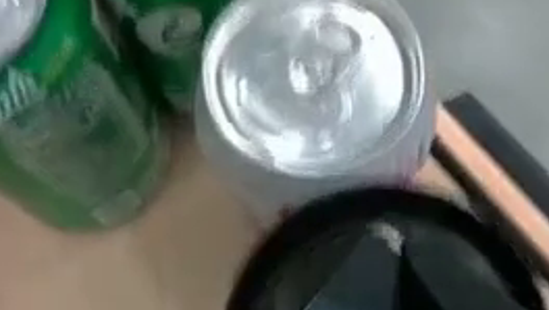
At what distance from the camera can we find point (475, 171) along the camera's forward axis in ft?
1.369

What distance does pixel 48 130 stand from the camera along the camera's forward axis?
0.197m

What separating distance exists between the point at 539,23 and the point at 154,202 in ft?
4.335

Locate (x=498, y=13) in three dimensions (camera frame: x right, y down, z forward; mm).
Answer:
(486, -307, 1429)

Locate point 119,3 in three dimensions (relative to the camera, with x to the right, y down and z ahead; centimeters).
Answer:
(-4.5, -4.5, 20.6)

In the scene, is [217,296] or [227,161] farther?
[217,296]

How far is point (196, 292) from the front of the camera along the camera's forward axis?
26.9 cm

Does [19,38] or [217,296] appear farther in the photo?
[217,296]

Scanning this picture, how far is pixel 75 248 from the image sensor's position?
280mm

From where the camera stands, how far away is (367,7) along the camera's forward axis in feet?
0.564

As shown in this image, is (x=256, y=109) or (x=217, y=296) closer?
(x=256, y=109)

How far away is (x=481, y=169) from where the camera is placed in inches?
16.52

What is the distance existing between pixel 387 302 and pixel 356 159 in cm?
8.0

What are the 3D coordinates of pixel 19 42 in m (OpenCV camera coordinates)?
(-0.063, -0.028, 0.177)

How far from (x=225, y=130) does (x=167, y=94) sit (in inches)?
4.02

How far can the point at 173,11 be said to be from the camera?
0.673ft

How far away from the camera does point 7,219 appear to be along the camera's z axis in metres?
0.287

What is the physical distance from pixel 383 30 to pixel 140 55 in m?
0.097

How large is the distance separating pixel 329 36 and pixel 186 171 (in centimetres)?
13.2

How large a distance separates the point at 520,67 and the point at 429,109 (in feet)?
4.306

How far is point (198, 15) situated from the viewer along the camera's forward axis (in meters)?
0.208
